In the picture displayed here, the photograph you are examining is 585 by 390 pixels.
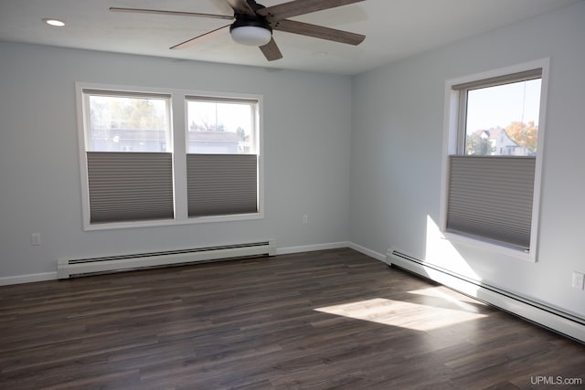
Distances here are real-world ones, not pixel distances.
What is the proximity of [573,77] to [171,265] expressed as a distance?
440 cm

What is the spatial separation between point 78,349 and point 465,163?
146 inches

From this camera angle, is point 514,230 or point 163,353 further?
point 514,230

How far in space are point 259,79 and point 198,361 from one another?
139 inches

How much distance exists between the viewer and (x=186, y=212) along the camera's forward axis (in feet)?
15.2

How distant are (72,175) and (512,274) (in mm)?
4570

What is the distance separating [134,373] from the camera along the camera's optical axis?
7.75ft

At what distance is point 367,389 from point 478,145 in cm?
258

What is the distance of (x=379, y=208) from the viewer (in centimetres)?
491

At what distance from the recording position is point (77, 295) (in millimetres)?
3646

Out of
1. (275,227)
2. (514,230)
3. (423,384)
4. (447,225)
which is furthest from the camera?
(275,227)

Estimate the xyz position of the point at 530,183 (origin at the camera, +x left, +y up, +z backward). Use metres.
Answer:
(-1.99, 0.10, -3.07)

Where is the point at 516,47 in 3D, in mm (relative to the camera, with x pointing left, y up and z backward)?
(-1906, 1250, -3111)

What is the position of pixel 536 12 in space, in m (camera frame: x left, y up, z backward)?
(-1.91, 1.43, -2.87)

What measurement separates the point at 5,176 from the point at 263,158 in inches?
113

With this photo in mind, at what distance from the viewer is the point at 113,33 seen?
3406 millimetres

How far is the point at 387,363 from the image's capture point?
2.48 metres

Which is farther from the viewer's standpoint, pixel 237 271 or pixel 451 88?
pixel 237 271

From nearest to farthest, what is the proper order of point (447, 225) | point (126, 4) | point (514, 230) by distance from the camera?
point (126, 4), point (514, 230), point (447, 225)

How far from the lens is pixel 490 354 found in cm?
258

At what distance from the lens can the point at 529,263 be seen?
10.1ft

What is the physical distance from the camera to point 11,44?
3.74 meters

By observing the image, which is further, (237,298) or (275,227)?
(275,227)
